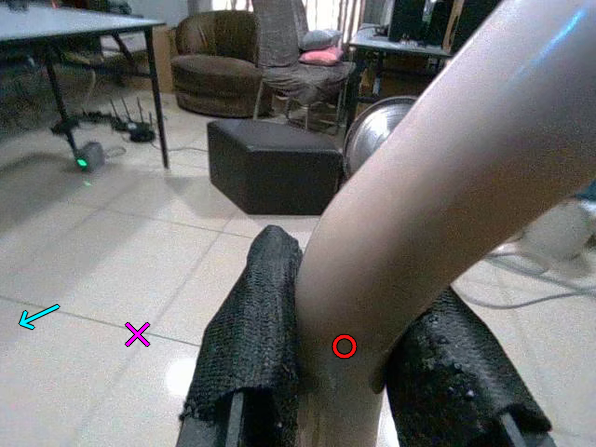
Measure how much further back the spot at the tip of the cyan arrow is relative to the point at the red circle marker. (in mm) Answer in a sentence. The depth gap between the point at the red circle marker and the farther spot at the tip of the cyan arrow is 899 mm.
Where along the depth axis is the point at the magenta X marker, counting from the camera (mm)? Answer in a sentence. From the viewpoint of this photo, the point at the magenta X marker is 964 mm away.
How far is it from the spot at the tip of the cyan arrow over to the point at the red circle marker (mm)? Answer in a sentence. The vector from the spot at the tip of the cyan arrow to the point at the red circle marker has a length of 1172 mm.
